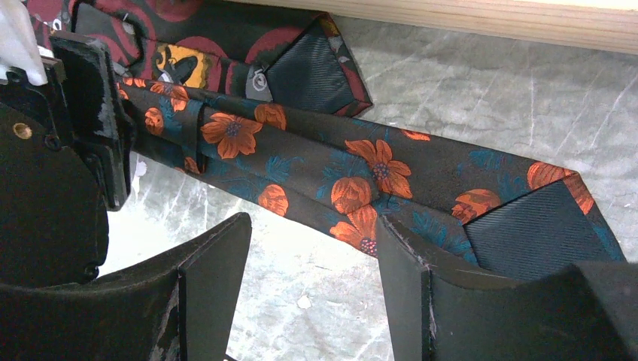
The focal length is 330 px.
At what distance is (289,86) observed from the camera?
19.7cm

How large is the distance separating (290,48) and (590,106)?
153mm

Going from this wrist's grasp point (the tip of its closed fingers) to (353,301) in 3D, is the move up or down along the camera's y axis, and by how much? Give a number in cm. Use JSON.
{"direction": "down", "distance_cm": 5.8}

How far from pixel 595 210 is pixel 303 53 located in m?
0.165

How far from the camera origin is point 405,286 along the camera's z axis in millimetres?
95

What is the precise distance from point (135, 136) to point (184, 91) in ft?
0.199

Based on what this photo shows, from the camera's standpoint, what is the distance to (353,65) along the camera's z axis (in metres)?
0.180

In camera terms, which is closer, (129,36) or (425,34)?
(425,34)

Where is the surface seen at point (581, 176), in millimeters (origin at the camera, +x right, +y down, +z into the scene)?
(116, -1, 146)

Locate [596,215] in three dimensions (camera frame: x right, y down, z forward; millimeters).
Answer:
(119, 16, 142)

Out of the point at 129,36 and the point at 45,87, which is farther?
the point at 129,36

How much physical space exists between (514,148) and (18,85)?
22.1cm

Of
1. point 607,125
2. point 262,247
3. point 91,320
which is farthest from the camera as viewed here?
point 262,247

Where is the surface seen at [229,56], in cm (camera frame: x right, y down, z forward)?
(-6.3, -8.1, 21.5)

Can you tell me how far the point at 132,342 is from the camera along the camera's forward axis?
60 millimetres

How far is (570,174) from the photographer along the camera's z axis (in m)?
0.144

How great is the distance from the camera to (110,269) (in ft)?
1.023

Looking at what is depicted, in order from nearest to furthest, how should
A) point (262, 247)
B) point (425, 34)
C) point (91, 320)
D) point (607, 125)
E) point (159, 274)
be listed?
point (91, 320), point (159, 274), point (607, 125), point (425, 34), point (262, 247)

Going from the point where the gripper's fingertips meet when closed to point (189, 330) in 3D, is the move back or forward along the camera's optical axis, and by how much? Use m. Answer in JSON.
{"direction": "back", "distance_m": 0.065}

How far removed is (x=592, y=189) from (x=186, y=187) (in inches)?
9.89

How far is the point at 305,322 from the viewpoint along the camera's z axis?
221 mm

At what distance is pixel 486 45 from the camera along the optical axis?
0.155m

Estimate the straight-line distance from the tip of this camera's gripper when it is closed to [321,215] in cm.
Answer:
4.5

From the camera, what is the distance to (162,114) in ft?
0.759

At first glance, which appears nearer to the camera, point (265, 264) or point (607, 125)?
point (607, 125)

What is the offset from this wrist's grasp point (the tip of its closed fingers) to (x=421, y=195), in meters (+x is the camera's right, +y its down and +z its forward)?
(0.056, -0.010, 0.021)

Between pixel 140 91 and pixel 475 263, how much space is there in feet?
0.825
